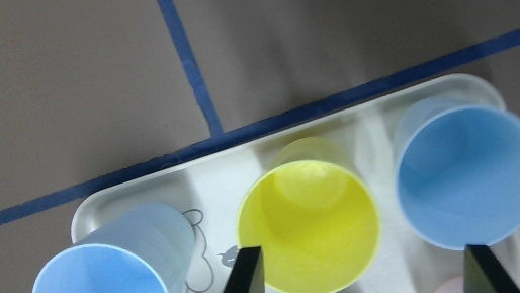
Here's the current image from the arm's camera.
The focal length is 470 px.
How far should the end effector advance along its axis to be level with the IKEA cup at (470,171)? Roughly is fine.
0.14 meters from the fingertips.
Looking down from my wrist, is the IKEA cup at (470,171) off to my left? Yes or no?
No
